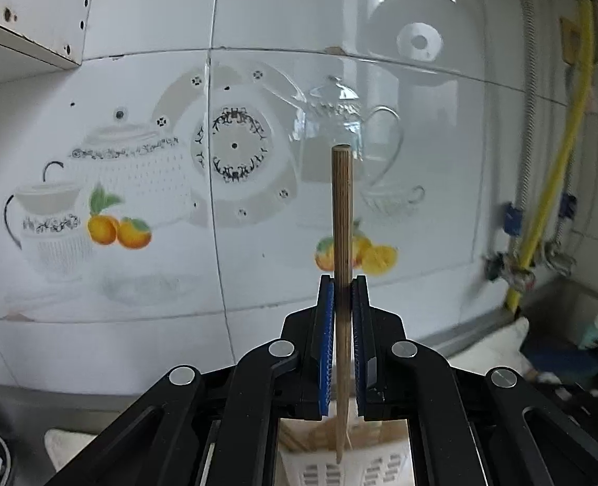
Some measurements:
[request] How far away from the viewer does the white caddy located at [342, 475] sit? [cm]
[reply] 26.2 centimetres
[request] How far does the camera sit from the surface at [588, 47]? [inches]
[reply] 9.4 inches
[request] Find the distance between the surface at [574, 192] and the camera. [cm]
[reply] 45.6 centimetres
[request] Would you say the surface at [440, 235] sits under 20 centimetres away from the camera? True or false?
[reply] false
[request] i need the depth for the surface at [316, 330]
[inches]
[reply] 3.7 inches
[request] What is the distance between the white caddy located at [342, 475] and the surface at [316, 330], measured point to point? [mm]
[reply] 271 millimetres
